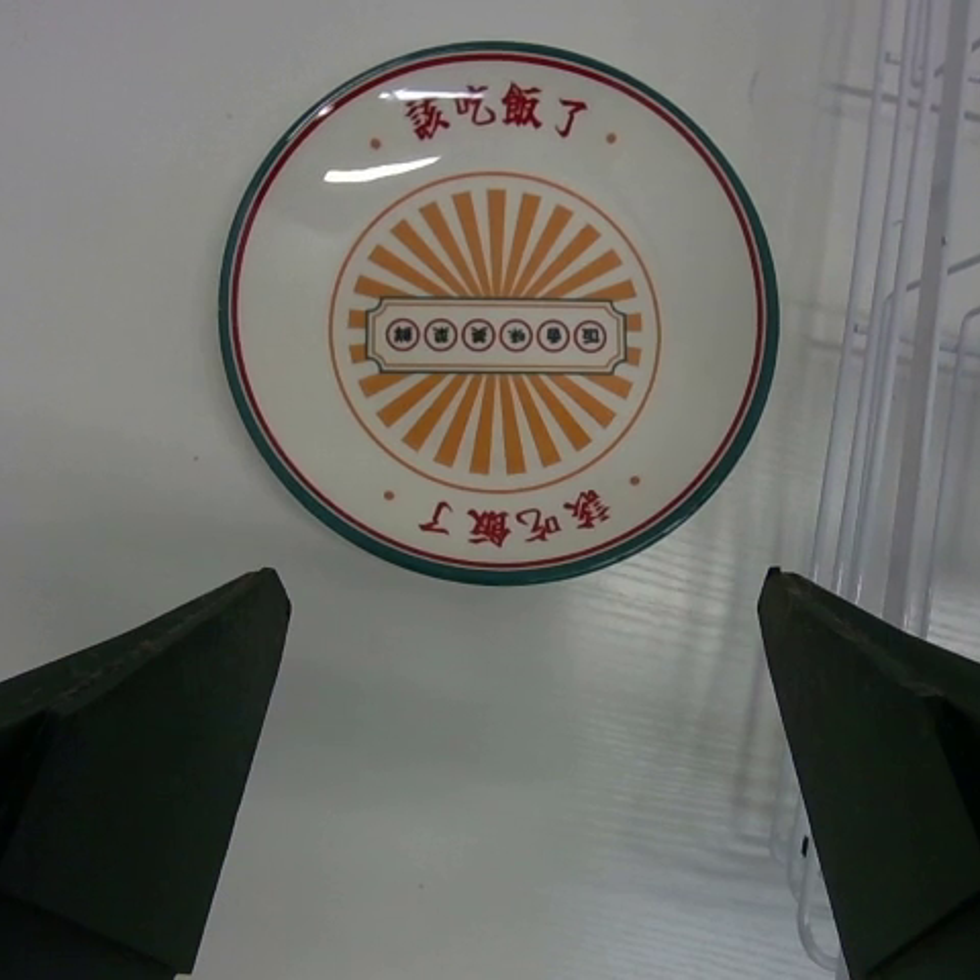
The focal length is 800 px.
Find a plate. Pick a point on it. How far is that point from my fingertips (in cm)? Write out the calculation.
Where the fingertips would meet: at (518, 590), depth ~ 14.9 cm
Plate: at (499, 301), depth ~ 30.1 cm
Forward = object depth - fingertip depth = 30.1 - 14.9 = 15.2 cm
Right of the fingertips ~ -1.4 cm
Down from the fingertips ~ -9.0 cm
Straight-line distance = sqrt(forward**2 + right**2 + down**2) = sqrt(15.2**2 + (-1.4)**2 + (-9.0)**2) = 17.7 cm
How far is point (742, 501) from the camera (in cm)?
30.6
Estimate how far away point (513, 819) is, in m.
0.286
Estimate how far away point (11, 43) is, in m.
0.302
